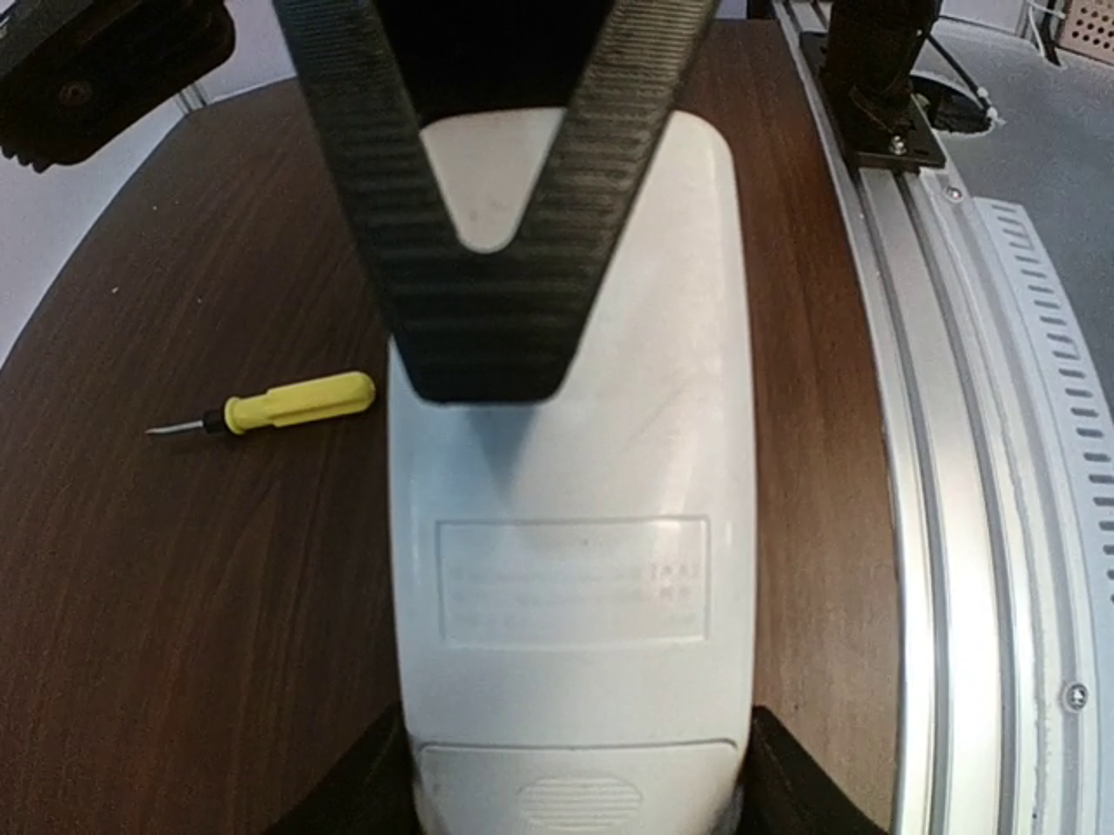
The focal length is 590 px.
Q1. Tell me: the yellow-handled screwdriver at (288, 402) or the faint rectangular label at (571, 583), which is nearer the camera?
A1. the faint rectangular label

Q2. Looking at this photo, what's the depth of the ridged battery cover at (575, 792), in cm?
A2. about 7.6cm

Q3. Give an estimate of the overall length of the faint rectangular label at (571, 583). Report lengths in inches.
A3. about 1.5in

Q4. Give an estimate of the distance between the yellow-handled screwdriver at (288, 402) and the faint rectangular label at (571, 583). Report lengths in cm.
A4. about 22.7cm

